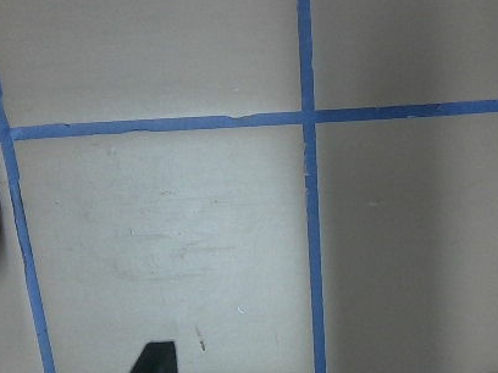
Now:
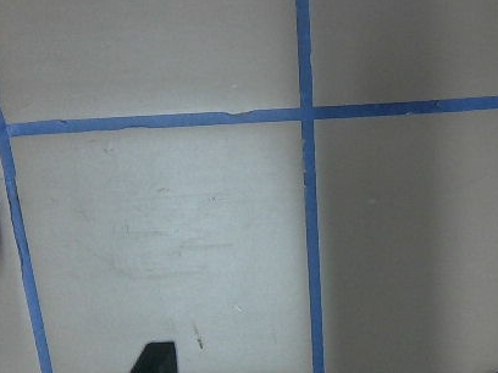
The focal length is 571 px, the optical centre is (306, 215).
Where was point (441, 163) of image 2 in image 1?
[442, 166]
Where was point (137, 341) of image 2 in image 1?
[139, 343]
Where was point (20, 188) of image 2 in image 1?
[23, 191]
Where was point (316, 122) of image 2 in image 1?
[317, 126]
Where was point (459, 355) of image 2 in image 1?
[460, 357]
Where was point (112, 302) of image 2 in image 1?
[115, 305]
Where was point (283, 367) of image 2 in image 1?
[285, 369]
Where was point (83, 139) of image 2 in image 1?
[86, 143]
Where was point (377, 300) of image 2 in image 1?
[379, 302]
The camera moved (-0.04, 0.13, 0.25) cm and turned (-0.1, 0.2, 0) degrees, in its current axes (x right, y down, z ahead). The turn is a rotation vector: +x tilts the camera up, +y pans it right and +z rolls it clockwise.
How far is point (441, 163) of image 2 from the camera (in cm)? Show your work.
Same point in image 1: (442, 166)
Lens distortion: small
Without the rotation = (442, 166) rotated by (0.1, -0.2, 0) degrees = (440, 165)
Shift in y = 165 − 163 = 2 px, too small to triangulate
Depth ≈ 45.5 cm
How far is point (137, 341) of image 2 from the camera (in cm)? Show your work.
Same point in image 1: (139, 343)
Lens distortion: small
Without the rotation = (139, 343) rotated by (0.1, -0.2, 0) degrees = (137, 342)
Shift in y = 342 − 341 = 1 px, too small to triangulate
Depth ≈ 49.4 cm
